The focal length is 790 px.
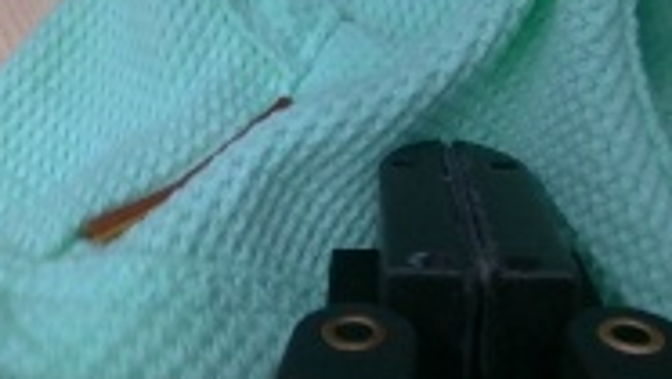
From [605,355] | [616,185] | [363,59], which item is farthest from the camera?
[363,59]

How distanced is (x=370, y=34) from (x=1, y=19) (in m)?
0.068

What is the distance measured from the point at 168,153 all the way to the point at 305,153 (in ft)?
0.060

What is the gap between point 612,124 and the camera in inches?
3.60

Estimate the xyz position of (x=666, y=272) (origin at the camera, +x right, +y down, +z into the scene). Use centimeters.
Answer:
(3.7, 0.9, 8.7)

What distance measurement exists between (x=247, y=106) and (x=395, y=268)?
0.042 meters

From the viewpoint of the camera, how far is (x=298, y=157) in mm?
98

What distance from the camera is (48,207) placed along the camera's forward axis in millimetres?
103

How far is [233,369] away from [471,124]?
0.146 feet

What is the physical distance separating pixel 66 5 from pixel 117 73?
0.090 feet

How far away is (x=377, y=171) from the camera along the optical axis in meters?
0.099

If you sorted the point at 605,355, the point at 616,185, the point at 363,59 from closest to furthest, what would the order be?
1. the point at 605,355
2. the point at 616,185
3. the point at 363,59

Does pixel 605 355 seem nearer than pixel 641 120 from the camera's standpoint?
Yes

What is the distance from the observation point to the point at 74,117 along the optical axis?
0.391ft

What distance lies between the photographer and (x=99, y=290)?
0.306 feet

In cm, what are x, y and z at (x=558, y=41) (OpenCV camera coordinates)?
(2.9, -1.9, 10.0)

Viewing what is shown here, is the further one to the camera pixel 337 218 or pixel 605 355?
pixel 337 218

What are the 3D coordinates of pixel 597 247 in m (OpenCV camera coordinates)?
(0.030, 0.007, 0.090)

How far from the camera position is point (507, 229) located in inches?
3.12

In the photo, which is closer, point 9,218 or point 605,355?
point 605,355

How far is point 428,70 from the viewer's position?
103 mm

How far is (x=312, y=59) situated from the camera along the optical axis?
0.115 m

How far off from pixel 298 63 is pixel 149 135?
2.3cm
